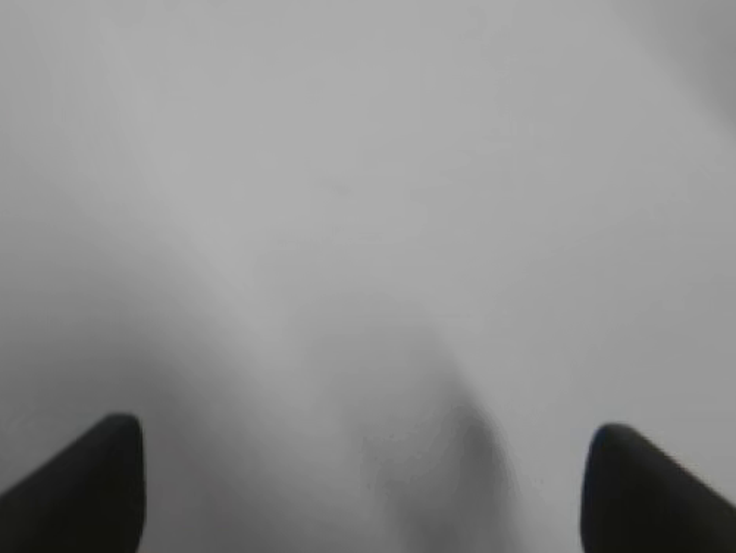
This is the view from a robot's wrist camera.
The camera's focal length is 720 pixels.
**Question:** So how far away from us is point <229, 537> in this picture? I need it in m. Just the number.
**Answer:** 0.154

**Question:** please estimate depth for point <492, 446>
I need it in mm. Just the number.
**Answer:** 165

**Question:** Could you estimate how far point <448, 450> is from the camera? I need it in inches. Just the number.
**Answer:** 6.4

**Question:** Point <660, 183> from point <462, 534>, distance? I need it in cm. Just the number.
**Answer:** 10.9

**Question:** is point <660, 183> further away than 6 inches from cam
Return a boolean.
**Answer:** true

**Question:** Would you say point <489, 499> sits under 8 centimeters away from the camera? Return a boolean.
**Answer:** false

